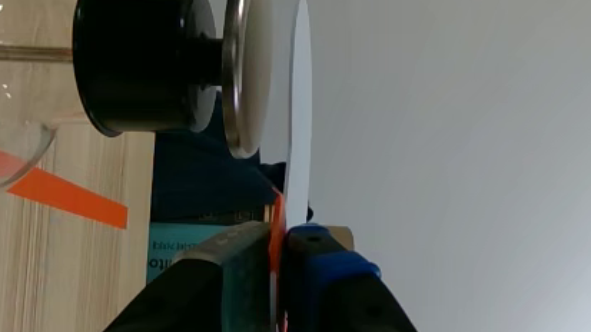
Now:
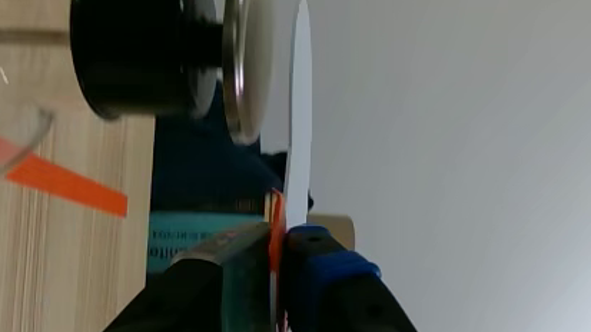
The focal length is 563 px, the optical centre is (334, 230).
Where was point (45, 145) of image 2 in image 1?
[46, 160]
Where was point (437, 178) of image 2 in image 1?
[435, 188]
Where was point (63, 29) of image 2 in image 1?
[66, 47]
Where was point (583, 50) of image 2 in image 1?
[578, 61]
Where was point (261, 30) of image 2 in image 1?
[258, 47]
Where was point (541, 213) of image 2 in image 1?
[540, 223]
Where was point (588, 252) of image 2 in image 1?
[587, 261]
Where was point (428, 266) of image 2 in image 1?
[427, 277]
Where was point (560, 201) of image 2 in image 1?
[558, 210]
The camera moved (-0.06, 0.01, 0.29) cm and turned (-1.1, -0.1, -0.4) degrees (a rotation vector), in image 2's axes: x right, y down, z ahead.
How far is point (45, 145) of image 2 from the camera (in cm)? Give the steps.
In image 1: (46, 160)
Lens distortion: small
With the camera's turn undone = (46, 160) rotated by (1.1, 0.1, 0.4) degrees = (47, 147)
Shift in x = 47 - 45 = 2 px, too small to triangulate
Depth by eye ≈ 33.6 cm
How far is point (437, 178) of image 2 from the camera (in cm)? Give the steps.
In image 1: (435, 188)
Lens distortion: small
With the camera's turn undone = (435, 188) rotated by (1.1, 0.1, 0.4) degrees = (437, 178)
Shift in x = 437 - 437 = 0 px, too small to triangulate
Depth by eye ≈ 112.0 cm
